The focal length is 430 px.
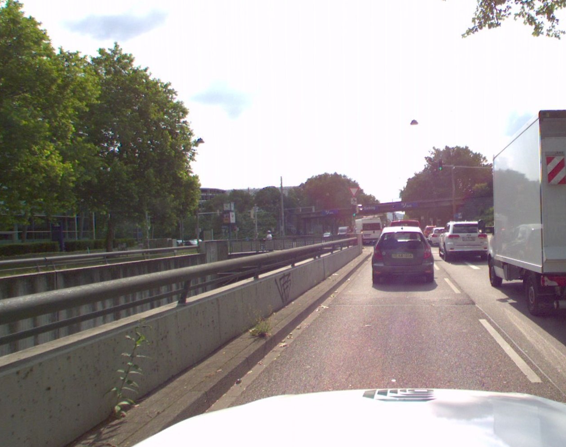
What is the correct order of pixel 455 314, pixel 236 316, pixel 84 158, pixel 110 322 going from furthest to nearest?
pixel 84 158
pixel 455 314
pixel 236 316
pixel 110 322

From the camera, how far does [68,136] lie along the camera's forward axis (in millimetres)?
31108

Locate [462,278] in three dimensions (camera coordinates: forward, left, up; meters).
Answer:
(12.04, -5.33, -1.61)

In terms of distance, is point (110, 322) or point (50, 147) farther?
point (50, 147)

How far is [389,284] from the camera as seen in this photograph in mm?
11399

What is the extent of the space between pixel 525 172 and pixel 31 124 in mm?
26161

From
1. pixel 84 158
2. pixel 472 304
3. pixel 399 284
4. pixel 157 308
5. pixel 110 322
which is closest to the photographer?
pixel 110 322

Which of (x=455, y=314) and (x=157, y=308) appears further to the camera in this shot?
(x=455, y=314)

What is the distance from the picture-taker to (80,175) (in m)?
30.2

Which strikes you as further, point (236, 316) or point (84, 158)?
point (84, 158)

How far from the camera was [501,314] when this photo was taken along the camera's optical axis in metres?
6.87

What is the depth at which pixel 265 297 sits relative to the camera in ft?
23.6

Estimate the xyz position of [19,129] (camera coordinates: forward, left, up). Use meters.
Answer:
(27.18, 13.23, 4.90)

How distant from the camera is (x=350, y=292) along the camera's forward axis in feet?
34.3

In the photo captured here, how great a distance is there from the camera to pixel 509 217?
7.30 m

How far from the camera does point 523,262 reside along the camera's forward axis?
20.9ft

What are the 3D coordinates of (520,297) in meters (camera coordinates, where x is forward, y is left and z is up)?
(7.28, -4.40, -1.36)

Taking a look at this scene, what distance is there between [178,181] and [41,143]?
594 inches

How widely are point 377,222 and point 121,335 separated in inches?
1043

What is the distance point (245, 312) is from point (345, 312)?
237 cm

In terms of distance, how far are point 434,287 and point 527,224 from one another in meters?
4.71

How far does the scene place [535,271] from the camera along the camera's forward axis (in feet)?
21.3

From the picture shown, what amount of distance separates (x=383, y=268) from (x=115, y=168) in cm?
3588
